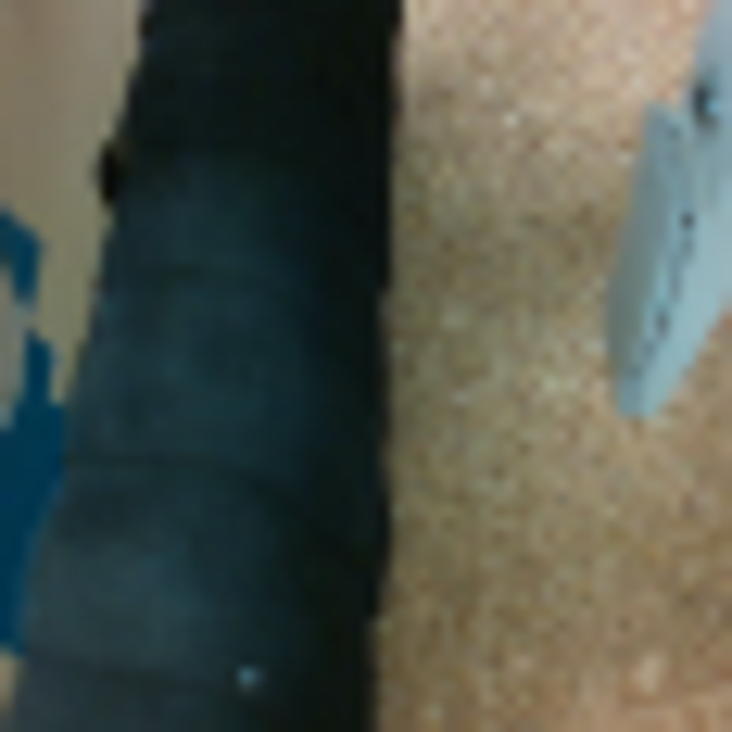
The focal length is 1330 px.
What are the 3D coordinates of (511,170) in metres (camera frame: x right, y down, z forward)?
(0.036, -0.049, 0.328)

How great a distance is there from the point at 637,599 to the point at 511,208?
10.5 centimetres

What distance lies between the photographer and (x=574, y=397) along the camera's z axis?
289 millimetres

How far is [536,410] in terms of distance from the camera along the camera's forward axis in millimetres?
291

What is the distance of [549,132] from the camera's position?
0.329 metres

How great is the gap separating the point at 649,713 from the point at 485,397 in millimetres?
79

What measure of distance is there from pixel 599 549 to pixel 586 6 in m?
0.151

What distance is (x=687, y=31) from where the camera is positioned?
0.329 metres

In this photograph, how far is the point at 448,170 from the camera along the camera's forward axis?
336mm

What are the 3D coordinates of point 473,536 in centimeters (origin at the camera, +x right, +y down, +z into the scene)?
(2.3, 3.6, 28.3)

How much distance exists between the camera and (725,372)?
0.279 metres

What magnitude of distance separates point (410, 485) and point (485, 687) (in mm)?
49

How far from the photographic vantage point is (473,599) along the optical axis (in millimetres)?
275

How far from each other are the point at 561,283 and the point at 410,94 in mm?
80

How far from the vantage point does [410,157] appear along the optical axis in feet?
1.123

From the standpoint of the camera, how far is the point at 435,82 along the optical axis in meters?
0.353

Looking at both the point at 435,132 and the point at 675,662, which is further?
the point at 435,132

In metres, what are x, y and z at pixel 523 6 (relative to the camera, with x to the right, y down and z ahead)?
(0.042, -0.096, 0.354)
